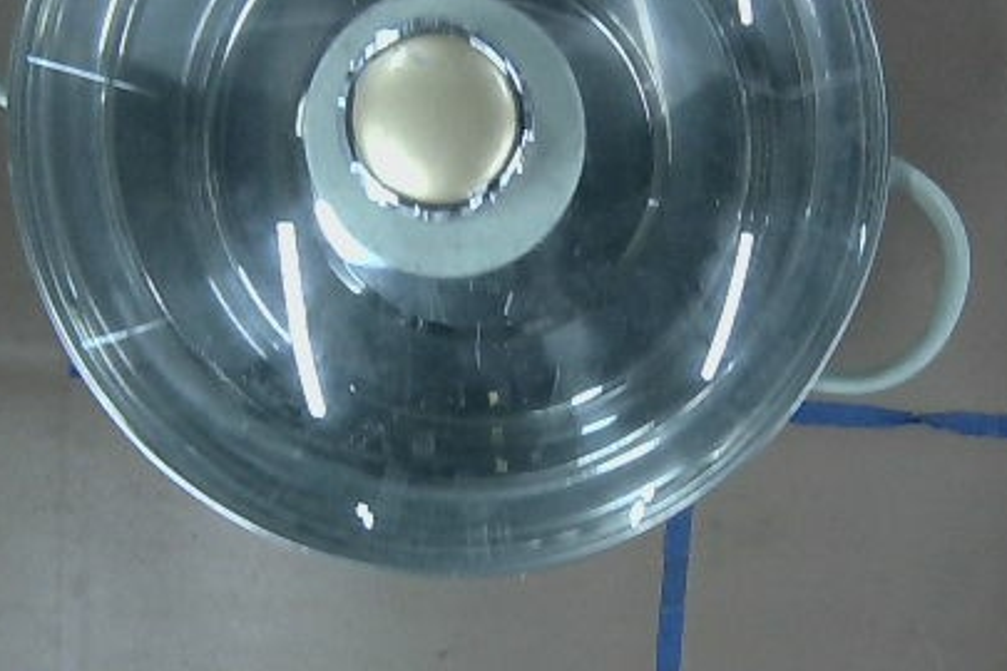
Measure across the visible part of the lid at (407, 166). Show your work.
True size ≈ 24.5 cm
Endpoints: (13, 166), (886, 166)
Size in pixels = 886 - 13 = 873 px
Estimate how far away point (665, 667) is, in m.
0.480
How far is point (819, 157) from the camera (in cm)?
33.7
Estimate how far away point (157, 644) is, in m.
0.476
